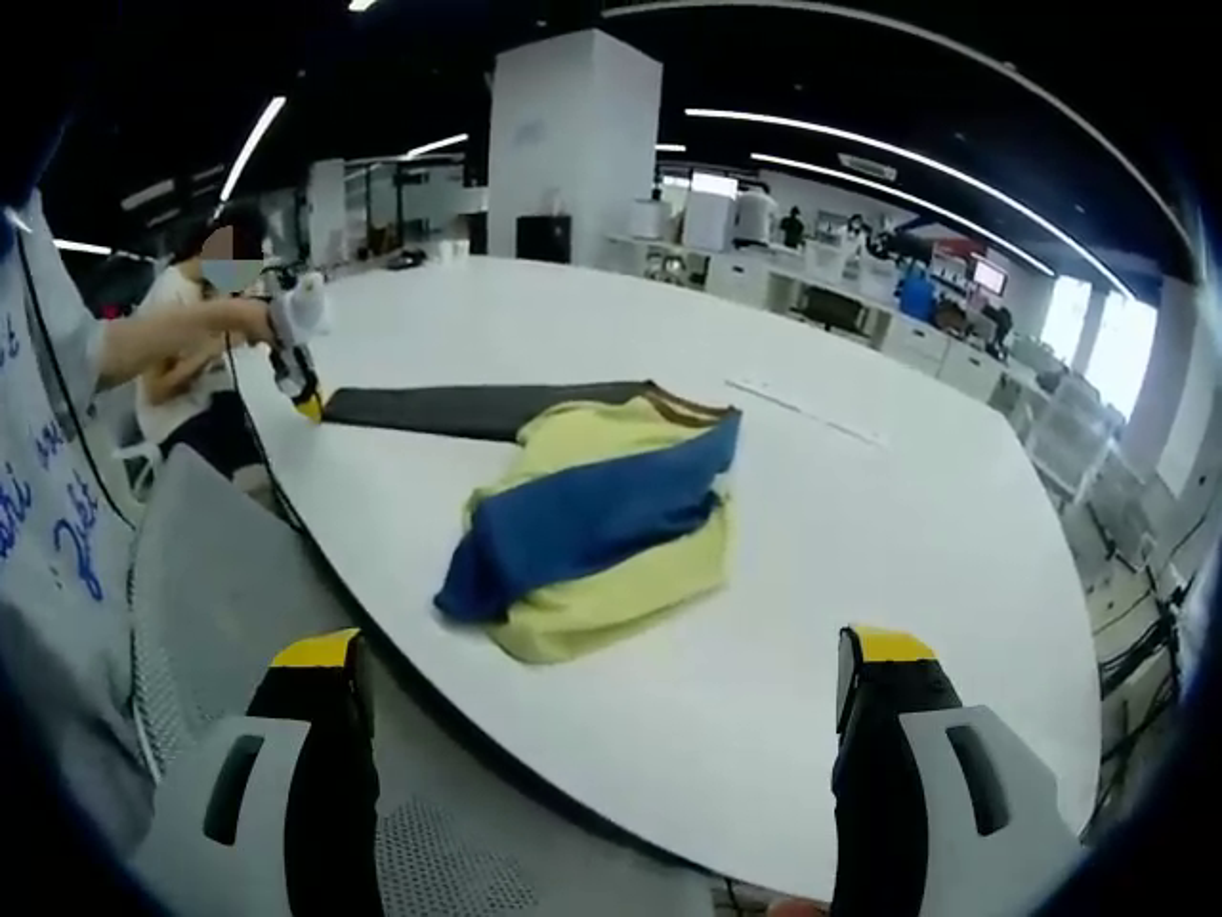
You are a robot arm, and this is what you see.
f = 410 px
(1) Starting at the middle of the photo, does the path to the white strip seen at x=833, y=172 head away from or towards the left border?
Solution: Away from.
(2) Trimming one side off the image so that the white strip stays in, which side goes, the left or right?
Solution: Left.
